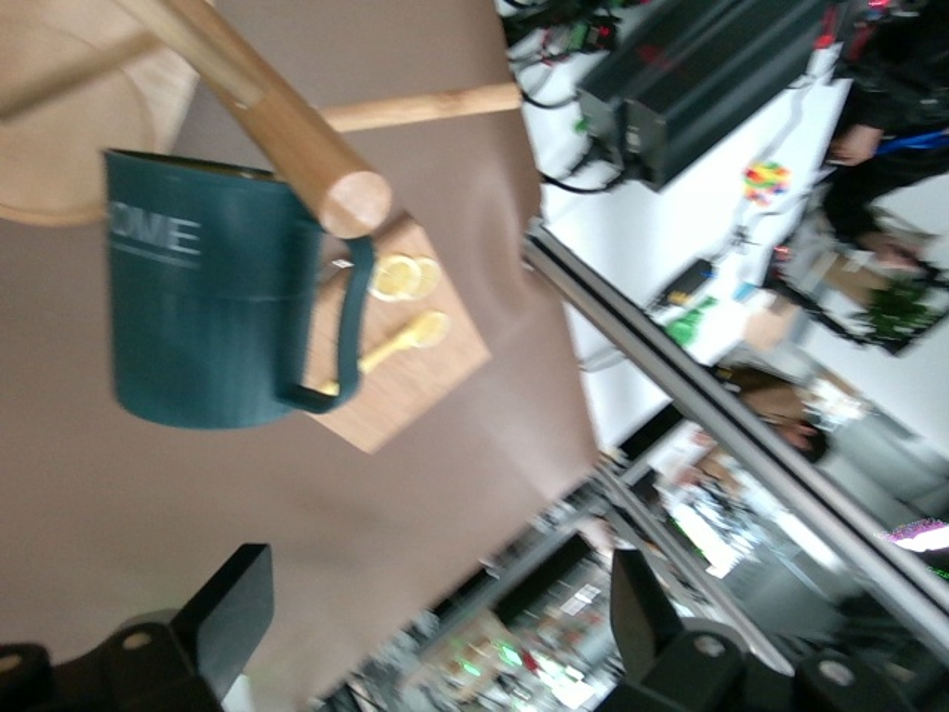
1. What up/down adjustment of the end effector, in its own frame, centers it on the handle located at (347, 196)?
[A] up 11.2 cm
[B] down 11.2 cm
A
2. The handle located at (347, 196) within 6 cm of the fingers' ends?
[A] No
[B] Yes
A
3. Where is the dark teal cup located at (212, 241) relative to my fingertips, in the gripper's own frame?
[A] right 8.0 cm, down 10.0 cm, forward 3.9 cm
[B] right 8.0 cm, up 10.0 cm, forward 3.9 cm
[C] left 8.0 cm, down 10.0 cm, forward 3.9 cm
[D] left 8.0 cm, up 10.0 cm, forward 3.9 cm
D
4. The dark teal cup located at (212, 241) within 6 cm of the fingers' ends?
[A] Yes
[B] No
B
